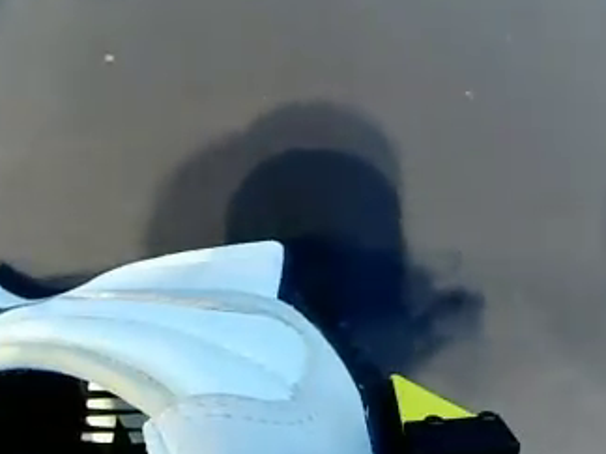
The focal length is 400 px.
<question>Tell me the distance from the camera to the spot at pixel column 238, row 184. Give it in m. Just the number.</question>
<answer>0.159</answer>
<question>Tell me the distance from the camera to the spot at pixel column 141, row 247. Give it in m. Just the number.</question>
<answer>0.159</answer>
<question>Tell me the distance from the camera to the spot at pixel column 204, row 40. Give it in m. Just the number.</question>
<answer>0.160</answer>
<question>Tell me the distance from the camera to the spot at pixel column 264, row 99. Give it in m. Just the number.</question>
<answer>0.159</answer>
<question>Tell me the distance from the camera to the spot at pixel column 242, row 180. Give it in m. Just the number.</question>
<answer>0.159</answer>
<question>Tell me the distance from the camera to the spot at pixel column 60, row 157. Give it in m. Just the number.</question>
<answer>0.161</answer>
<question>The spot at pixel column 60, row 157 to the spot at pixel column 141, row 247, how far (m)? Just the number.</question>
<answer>0.062</answer>
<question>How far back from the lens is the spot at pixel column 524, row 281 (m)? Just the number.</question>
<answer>0.155</answer>
